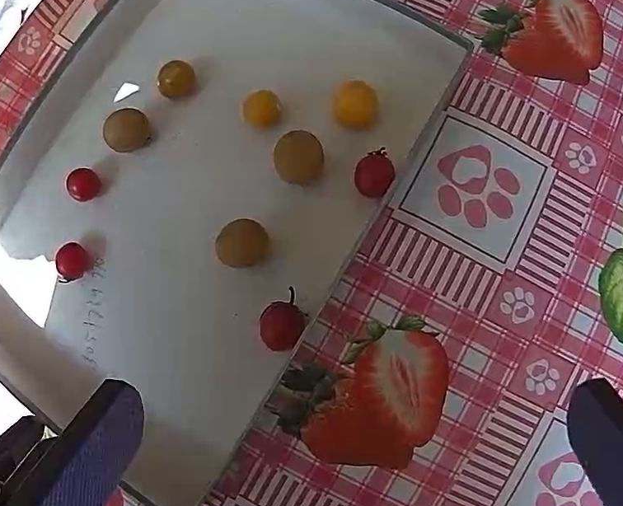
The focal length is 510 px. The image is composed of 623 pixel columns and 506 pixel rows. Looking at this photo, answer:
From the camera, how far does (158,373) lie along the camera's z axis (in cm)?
25.8

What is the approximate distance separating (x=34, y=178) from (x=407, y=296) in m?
0.239

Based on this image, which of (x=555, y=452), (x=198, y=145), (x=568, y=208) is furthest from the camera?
(x=198, y=145)

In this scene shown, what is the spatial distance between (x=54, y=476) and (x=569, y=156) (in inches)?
10.95

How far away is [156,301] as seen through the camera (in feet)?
0.867

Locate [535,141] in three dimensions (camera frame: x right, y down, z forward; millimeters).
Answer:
(124, -62, 259)

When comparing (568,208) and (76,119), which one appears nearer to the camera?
(568,208)

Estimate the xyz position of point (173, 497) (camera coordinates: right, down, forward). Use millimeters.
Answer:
(-73, 125, 233)

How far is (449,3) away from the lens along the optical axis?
0.916 feet

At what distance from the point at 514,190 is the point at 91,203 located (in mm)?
239

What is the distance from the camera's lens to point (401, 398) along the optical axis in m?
0.246

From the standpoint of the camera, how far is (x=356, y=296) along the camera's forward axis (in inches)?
10.12

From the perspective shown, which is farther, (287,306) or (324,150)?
(324,150)

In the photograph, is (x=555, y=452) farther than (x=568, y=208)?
No

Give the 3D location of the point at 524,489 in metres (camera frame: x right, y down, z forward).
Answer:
(0.110, 0.126, 0.230)

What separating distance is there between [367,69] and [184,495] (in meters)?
0.252

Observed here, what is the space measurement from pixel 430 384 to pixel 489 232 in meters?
0.085

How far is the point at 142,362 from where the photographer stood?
26.0cm

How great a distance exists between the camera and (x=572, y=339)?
23.9 cm

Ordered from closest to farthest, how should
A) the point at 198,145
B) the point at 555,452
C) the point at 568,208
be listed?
the point at 555,452 < the point at 568,208 < the point at 198,145

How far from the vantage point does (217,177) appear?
0.272 m

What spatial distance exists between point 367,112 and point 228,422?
176 millimetres

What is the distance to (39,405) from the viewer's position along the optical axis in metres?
0.240
